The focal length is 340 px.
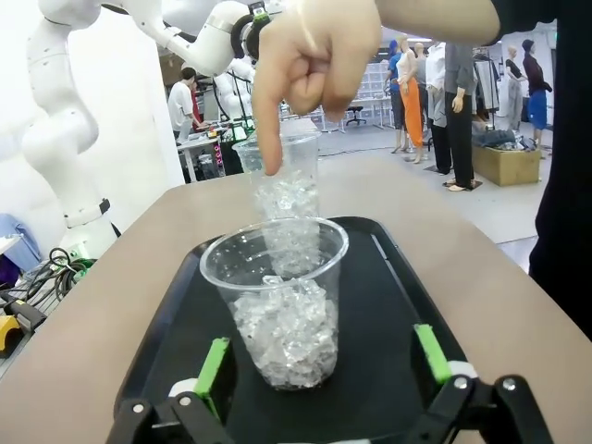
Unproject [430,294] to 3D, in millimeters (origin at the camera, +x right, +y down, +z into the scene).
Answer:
(124, 54, 275)

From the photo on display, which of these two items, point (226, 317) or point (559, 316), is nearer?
point (559, 316)

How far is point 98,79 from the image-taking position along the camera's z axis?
153.0cm

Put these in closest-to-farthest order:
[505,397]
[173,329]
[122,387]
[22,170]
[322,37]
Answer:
[505,397]
[322,37]
[122,387]
[173,329]
[22,170]

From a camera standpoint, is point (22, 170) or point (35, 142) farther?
point (22, 170)

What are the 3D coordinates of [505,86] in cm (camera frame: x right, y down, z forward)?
(362.3, -245.0, 444.9)

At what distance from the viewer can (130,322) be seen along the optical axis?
1.048 feet

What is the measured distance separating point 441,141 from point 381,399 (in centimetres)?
380.4

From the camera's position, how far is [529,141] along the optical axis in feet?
9.766

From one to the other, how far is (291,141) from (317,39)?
12.6cm

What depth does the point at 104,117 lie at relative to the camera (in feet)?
5.338

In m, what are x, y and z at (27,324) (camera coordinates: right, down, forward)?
(-0.527, 0.184, 0.516)

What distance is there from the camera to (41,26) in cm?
49.6

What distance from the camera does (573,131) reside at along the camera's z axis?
0.853 ft

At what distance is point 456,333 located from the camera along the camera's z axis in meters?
0.226

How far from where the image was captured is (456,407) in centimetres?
7.6

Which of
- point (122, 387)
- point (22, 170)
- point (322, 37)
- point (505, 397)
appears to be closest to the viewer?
point (505, 397)

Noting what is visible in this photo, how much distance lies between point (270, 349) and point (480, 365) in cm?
14.4

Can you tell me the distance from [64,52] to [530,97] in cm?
480.2

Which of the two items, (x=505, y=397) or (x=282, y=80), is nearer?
(x=505, y=397)

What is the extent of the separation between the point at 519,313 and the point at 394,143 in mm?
5102

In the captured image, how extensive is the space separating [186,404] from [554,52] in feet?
25.073

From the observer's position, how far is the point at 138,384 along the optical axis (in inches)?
8.95
